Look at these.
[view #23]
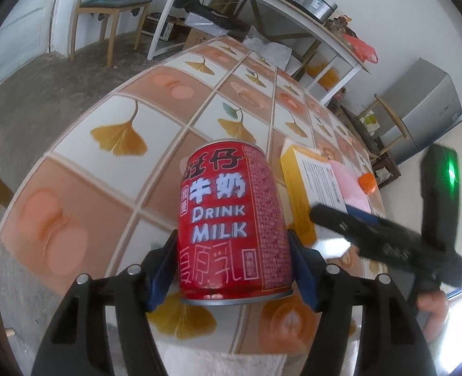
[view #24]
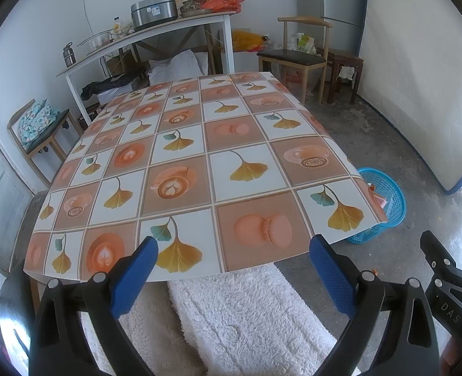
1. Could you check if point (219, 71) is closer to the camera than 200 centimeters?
Yes.
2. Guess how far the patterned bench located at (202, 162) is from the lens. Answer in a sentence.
By my estimate, the patterned bench located at (202, 162) is 27.7 centimeters from the camera.
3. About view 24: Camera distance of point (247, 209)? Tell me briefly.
The camera sees point (247, 209) at a depth of 21.4 centimeters.
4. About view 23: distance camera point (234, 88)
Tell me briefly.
The distance between the lens and point (234, 88) is 27.6 centimeters.
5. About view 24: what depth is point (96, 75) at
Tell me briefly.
Point (96, 75) is at a depth of 133.8 centimeters.
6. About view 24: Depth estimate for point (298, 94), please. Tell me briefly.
Point (298, 94) lies at roughly 142.5 centimeters from the camera.
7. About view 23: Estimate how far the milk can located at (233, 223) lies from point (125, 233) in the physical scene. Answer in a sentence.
Measured in 3D, the distance from point (125, 233) to the milk can located at (233, 223) is 7.3 centimeters.
